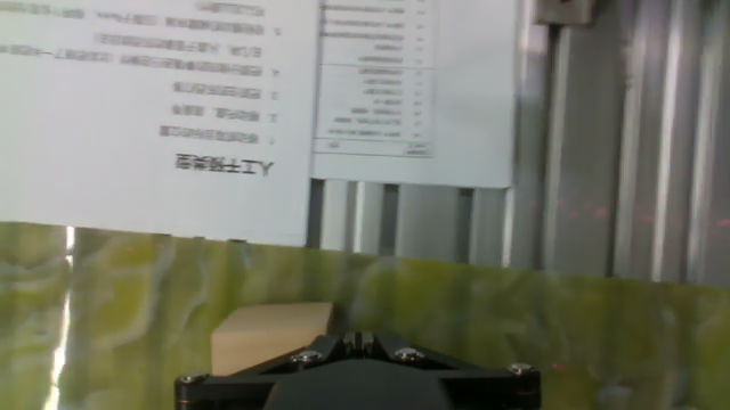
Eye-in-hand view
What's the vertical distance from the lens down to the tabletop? 274 millimetres
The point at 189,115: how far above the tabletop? 0 millimetres
